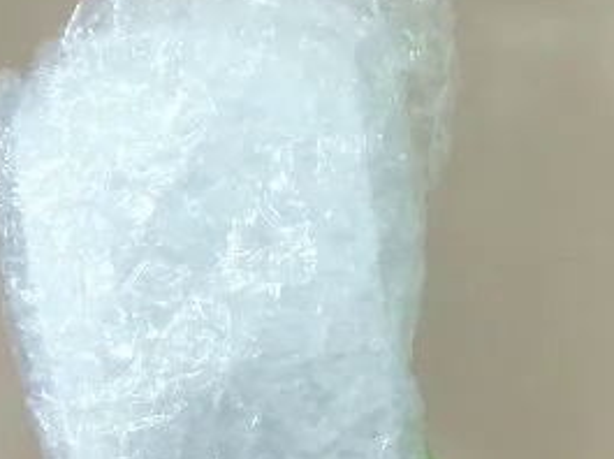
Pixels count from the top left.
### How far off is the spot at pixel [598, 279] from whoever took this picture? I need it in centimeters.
33.6

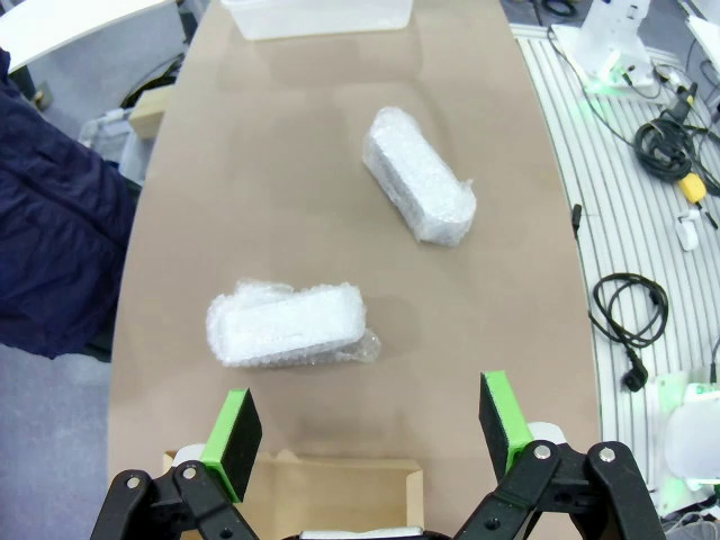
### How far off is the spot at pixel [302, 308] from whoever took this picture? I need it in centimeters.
38.1

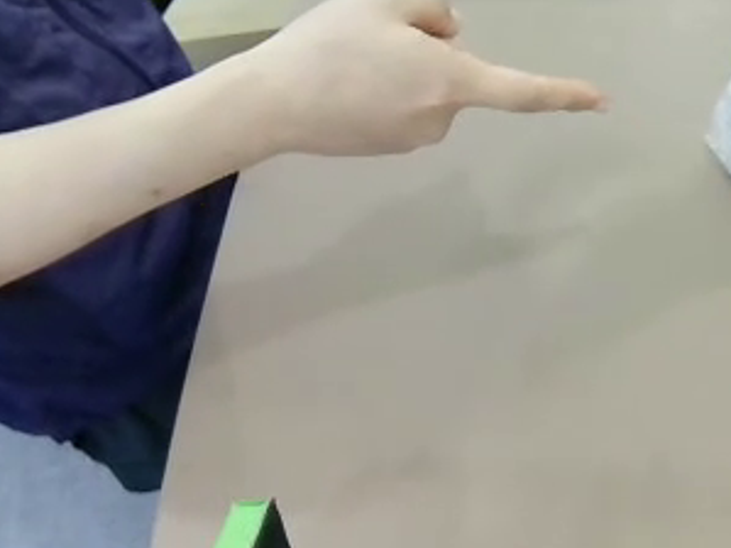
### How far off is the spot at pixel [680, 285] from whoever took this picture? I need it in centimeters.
50.6

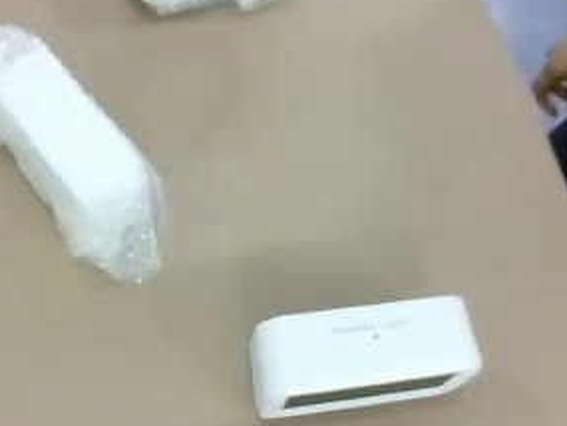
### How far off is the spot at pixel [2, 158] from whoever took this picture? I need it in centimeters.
51.9

